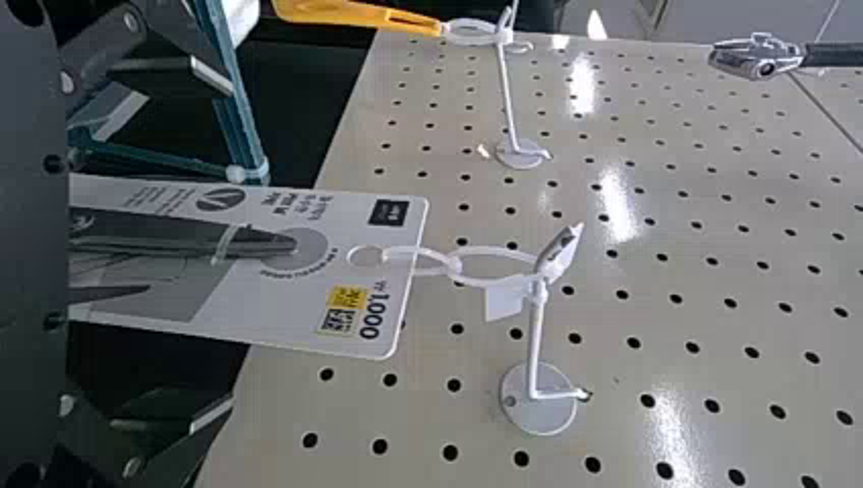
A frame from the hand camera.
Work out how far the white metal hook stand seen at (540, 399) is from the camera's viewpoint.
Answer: 18.8cm
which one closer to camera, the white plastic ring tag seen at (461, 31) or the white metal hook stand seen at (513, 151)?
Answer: the white plastic ring tag
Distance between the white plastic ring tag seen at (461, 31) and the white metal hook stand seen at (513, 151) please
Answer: 9.2cm
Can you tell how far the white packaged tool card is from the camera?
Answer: 12.9cm
